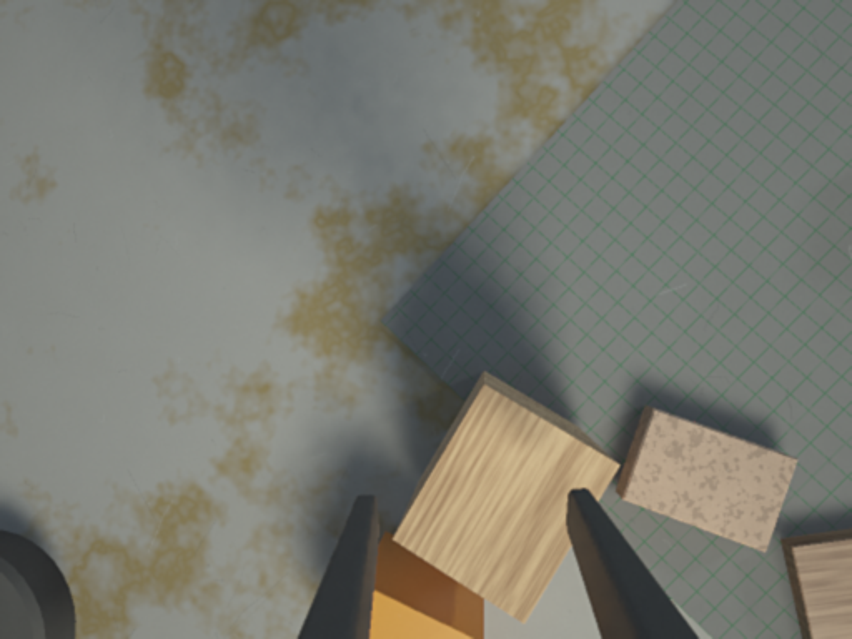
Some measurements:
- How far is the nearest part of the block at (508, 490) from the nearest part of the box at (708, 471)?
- 23 mm
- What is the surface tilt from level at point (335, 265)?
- 0 deg
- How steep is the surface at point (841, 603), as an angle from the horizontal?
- 0 deg
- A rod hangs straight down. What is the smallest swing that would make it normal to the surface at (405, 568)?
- 90 deg
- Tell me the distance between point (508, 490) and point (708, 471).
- 102 mm
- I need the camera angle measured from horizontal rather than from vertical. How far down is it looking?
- 84 deg
